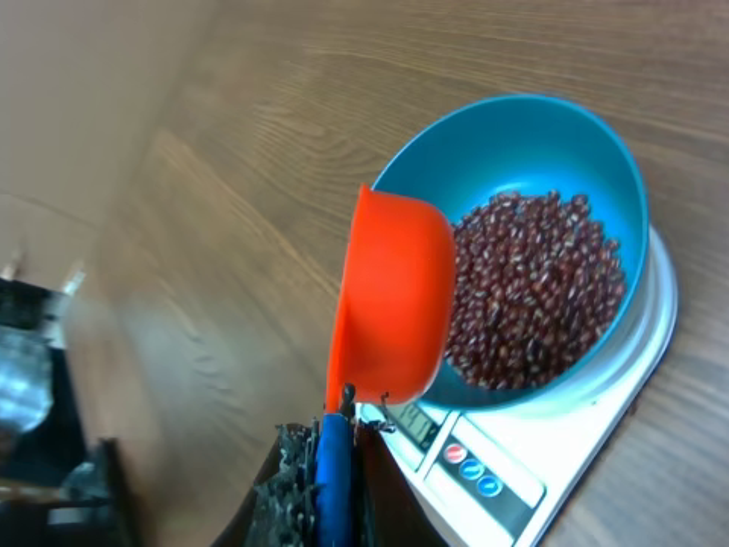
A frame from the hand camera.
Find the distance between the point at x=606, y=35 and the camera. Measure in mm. 356 millimetres.
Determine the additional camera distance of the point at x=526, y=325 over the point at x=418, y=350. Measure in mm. 146 millimetres farther.
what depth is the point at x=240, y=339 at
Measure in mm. Close to 528 millimetres.
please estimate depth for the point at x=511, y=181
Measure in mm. 313 millimetres from the camera.
